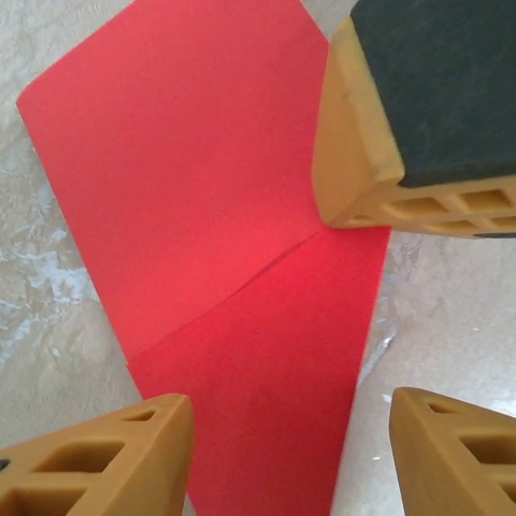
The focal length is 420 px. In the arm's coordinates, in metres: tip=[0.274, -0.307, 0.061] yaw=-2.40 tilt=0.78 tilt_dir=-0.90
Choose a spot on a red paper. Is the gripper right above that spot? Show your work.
Red paper: at (171, 126)
Spot straight below the gripper: (282, 406)
Error right in the image ≈ -0.035 m
Error up in the image ≈ 0.083 m
Image right, in the arm's axes = (cos(yaw), sin(yaw)) = (cos(-2.40), sin(-2.40)) = (-0.737, -0.675)
Image up, in the arm's axes = (-sin(yaw), cos(yaw)) = (0.675, -0.737)
Move = error right * image right + error up * image up = -0.035 * (-0.737, -0.675) + 0.083 * (0.675, -0.737) = (0.082, -0.038) m
Goal = tip + move = (0.274, -0.307) + (0.082, -0.038) = (0.356, -0.345) m
Length of the move = sqrt(0.082^2 + (-0.038)^2) = 0.090 m
Lined up (within 0.02 m)? 0.090 >= 0.02, so no
